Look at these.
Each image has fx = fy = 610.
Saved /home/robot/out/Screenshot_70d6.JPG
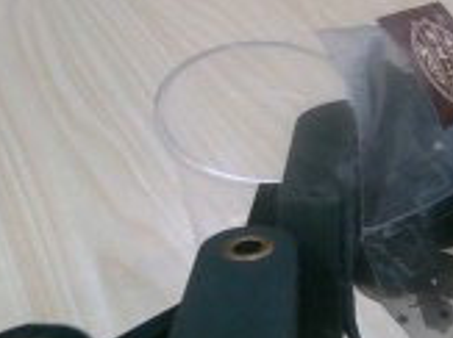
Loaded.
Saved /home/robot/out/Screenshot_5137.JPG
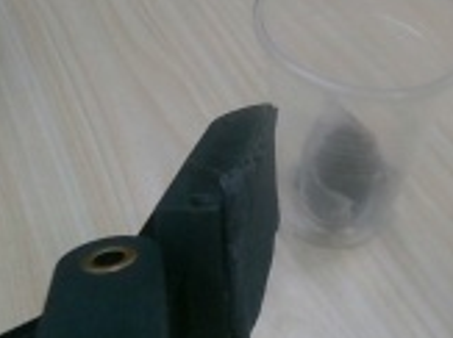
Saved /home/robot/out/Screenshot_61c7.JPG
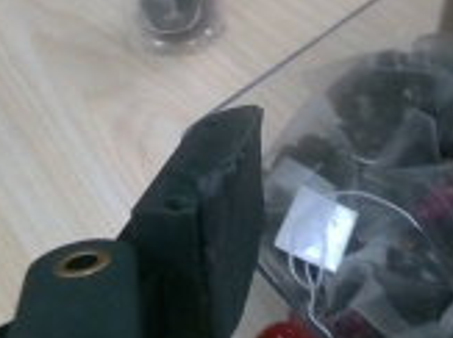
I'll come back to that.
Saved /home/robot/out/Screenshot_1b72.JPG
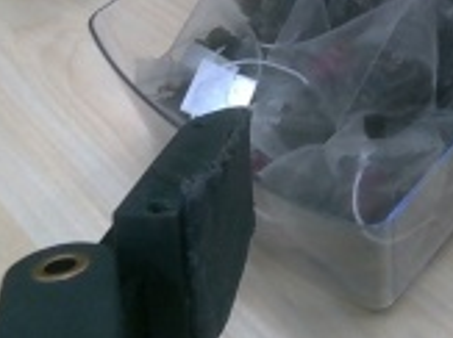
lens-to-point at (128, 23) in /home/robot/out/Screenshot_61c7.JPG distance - 30 cm
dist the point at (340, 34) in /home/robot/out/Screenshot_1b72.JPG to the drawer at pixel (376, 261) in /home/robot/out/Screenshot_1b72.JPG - 8 cm
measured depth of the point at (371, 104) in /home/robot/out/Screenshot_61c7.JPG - 20 cm
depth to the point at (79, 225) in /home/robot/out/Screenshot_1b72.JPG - 23 cm
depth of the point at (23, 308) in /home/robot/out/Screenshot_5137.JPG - 23 cm
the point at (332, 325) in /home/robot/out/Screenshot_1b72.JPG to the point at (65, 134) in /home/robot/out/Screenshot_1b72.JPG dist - 13 cm
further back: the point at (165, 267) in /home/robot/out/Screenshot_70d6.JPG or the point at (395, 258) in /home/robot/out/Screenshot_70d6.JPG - the point at (165, 267) in /home/robot/out/Screenshot_70d6.JPG
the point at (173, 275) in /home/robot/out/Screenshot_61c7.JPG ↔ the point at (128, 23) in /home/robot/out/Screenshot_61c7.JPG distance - 24 cm
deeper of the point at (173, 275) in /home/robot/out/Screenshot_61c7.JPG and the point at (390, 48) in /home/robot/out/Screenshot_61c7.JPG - the point at (390, 48) in /home/robot/out/Screenshot_61c7.JPG
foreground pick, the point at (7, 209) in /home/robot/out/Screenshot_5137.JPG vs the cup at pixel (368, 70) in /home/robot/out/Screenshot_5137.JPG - the cup at pixel (368, 70) in /home/robot/out/Screenshot_5137.JPG
